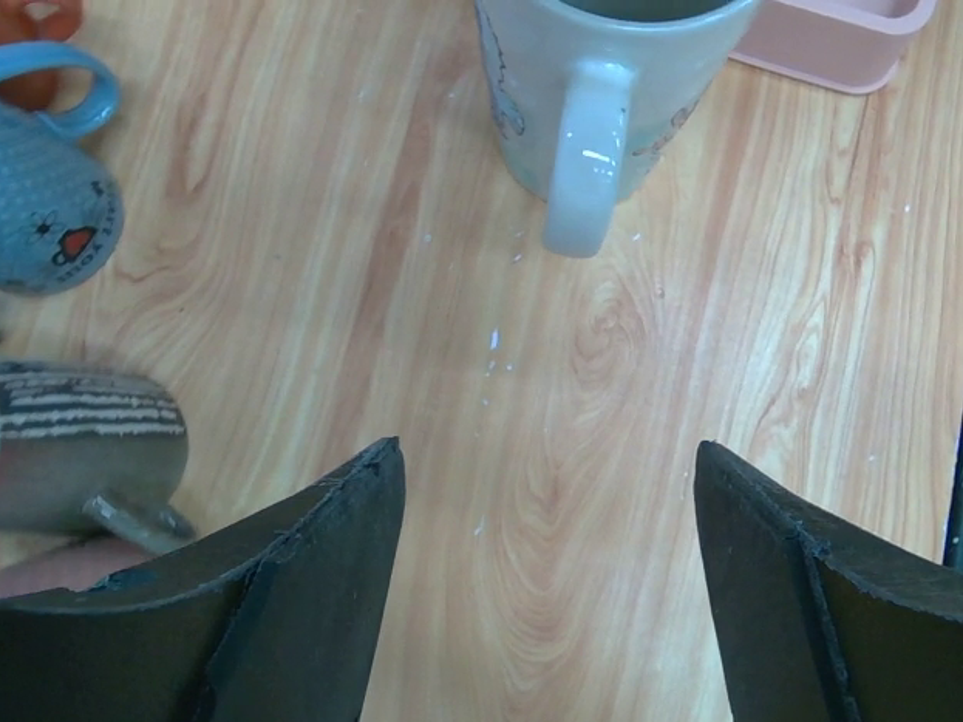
L/R offset from the gripper to the pink tray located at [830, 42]: 122 mm to the right
fingertips → the mug located at [3, 201]: 223 mm
fingers to the pink tray forward along the tool axis: 218 mm
